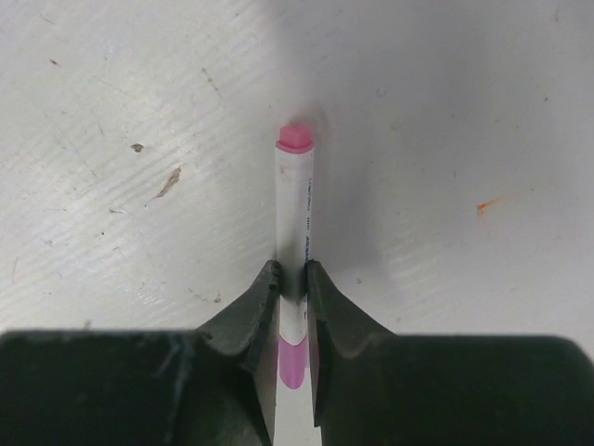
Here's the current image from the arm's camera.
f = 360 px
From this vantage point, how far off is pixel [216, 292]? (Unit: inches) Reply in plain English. Relative to the camera, pixel [216, 292] sits at a depth of 6.2 inches.
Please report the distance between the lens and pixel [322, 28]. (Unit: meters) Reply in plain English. From where the picture was taken, pixel [322, 28] is about 0.108 meters away.
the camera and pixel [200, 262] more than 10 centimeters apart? yes
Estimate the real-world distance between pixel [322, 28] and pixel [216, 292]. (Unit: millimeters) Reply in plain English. The Euclidean distance from pixel [322, 28] to pixel [216, 292] measures 110 millimeters.
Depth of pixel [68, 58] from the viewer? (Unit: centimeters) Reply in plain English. Pixel [68, 58] sits 11.4 centimeters from the camera.
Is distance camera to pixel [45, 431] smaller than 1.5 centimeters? no
